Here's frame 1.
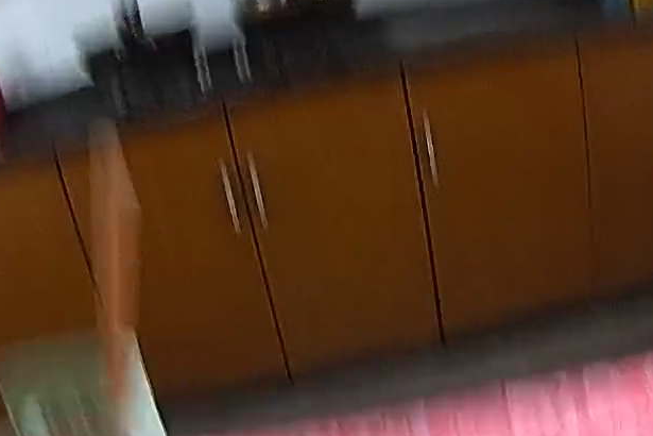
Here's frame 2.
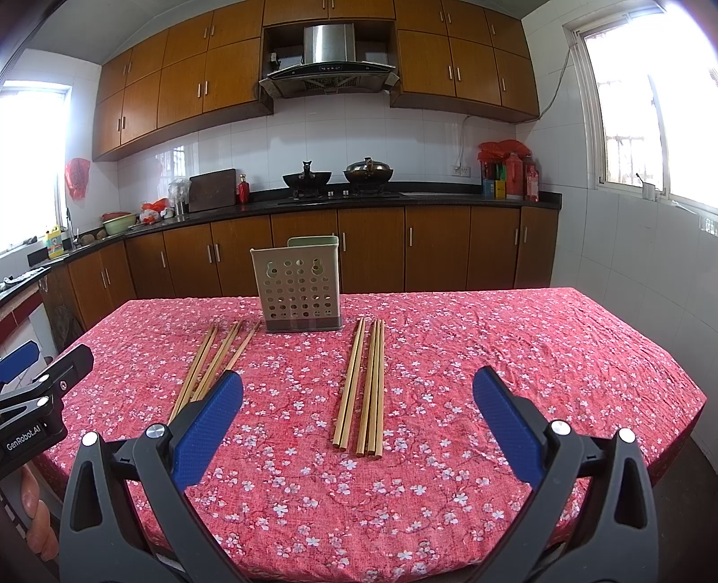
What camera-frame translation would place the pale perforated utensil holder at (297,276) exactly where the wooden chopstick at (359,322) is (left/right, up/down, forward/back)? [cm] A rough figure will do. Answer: right by 10 cm; down by 8 cm; forward by 5 cm
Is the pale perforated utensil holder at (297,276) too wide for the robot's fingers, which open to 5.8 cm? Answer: yes
